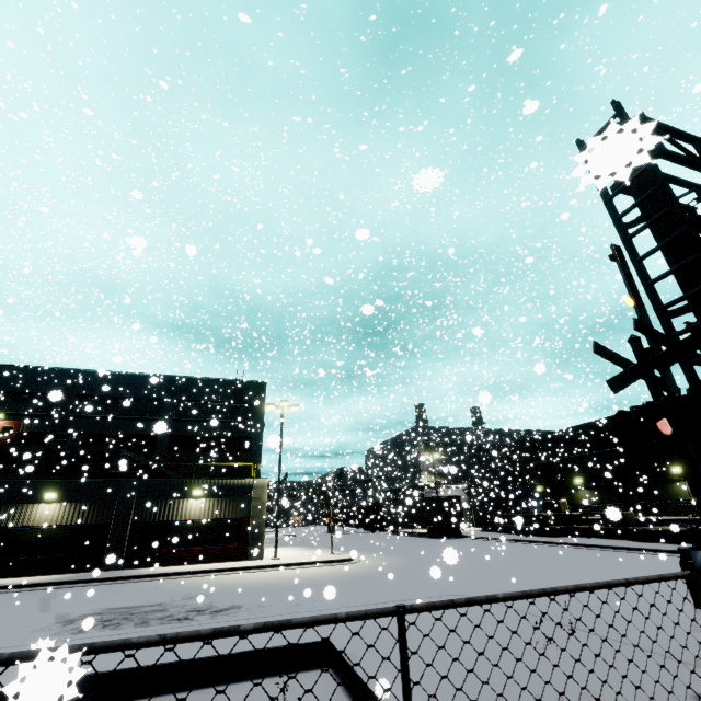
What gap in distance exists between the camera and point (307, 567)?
19812mm

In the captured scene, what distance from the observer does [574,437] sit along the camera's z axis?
40906 millimetres

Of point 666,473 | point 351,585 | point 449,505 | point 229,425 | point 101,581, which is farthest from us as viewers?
point 449,505

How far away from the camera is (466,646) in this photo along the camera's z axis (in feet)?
22.2

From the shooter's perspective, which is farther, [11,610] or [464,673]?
[11,610]

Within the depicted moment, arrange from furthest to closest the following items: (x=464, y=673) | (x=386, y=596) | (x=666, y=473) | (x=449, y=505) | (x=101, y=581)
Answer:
(x=449, y=505) → (x=666, y=473) → (x=101, y=581) → (x=386, y=596) → (x=464, y=673)

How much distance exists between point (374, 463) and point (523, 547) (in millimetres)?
48580

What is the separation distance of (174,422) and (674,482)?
39.4 m

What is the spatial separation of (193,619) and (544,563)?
16742 millimetres

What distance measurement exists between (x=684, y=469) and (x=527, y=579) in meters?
11.4

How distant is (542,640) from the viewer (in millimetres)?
6926

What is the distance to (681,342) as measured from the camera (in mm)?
5293

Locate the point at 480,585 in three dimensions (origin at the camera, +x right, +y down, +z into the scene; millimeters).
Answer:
(4985, 9023, 13461)

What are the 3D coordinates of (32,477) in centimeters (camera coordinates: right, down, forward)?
(-2462, 979, 2712)

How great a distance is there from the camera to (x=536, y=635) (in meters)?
7.16

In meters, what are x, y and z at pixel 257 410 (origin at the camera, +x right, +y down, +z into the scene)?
(-9.02, 5.82, 34.16)

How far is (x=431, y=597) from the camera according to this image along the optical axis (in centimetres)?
1070

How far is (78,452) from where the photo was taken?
28438 millimetres

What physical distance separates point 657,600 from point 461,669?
892 cm

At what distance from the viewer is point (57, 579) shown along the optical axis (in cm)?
1705

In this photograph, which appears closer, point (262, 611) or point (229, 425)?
point (262, 611)

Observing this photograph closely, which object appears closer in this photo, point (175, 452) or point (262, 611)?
point (262, 611)

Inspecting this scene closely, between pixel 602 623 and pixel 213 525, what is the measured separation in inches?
832
